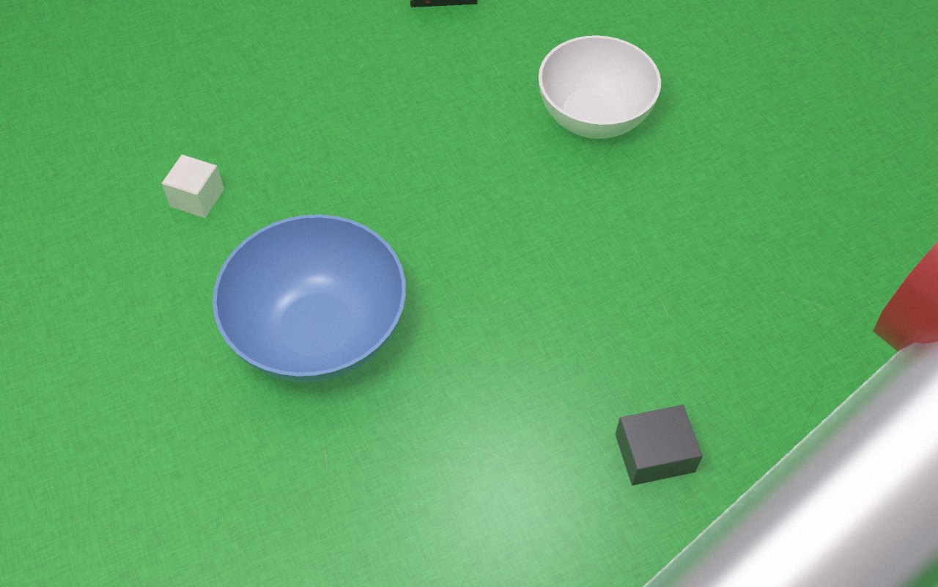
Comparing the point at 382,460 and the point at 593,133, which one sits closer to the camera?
the point at 382,460

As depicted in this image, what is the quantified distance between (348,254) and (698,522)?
13.84 inches

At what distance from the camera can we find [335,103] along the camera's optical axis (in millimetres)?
1001

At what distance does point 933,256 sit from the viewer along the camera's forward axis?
1.289 ft

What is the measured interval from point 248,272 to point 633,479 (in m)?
0.349

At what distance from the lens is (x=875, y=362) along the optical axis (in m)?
0.848

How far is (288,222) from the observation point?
85.8 centimetres

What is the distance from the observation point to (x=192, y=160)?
91.6 centimetres

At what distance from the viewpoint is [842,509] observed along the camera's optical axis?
38.4cm

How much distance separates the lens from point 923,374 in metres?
0.394

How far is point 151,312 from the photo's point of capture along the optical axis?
872mm

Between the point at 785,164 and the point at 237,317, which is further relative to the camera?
the point at 785,164

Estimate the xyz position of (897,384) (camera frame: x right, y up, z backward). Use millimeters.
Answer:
(163, -34, -399)

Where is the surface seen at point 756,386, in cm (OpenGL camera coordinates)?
(22.9, -7.4, -83.6)

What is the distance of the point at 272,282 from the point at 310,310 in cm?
3.9

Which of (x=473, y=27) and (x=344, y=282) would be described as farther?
(x=473, y=27)

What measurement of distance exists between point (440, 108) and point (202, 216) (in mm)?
245
